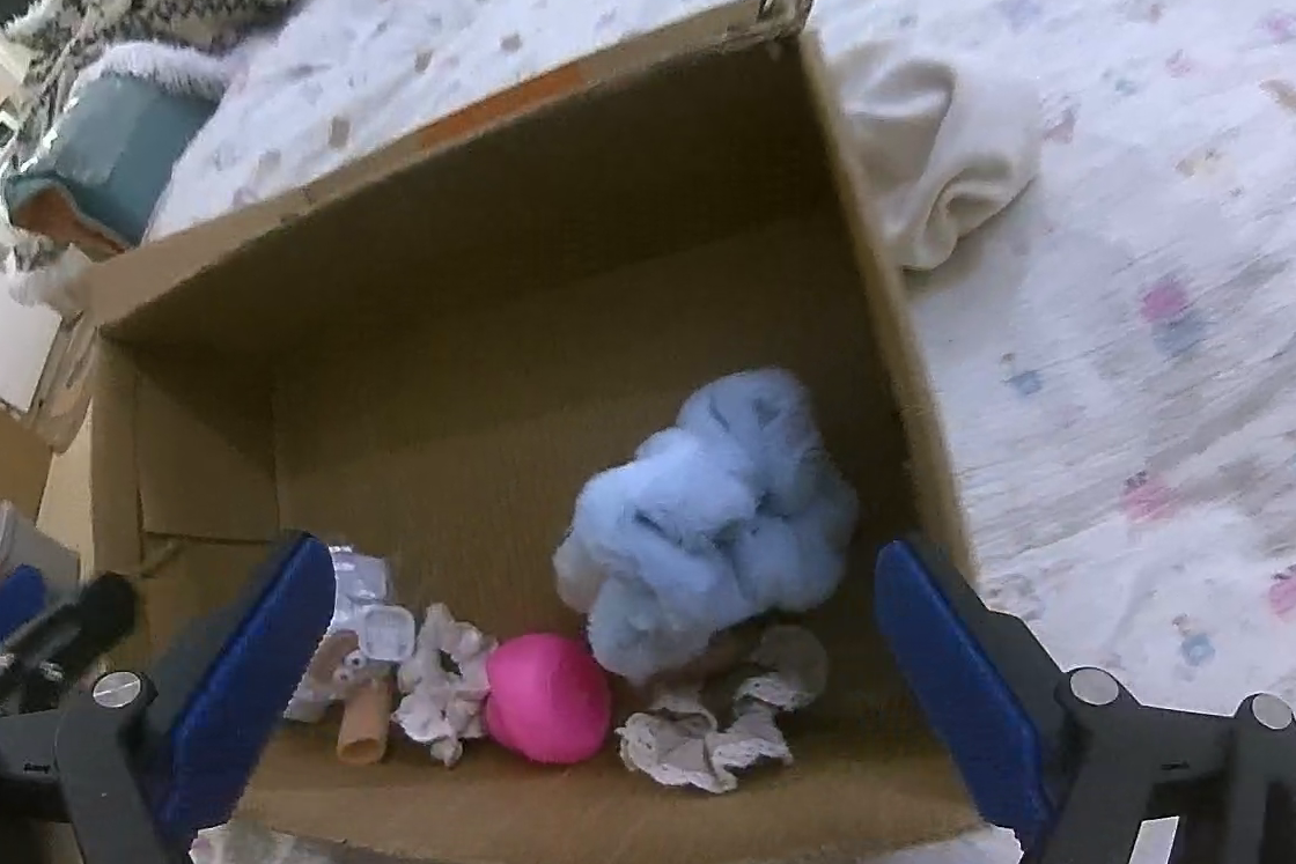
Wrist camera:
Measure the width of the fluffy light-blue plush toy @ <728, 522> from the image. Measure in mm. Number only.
87

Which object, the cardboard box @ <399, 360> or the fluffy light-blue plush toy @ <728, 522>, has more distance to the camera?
cardboard box

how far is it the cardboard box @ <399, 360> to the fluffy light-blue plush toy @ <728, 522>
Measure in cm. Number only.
18.3

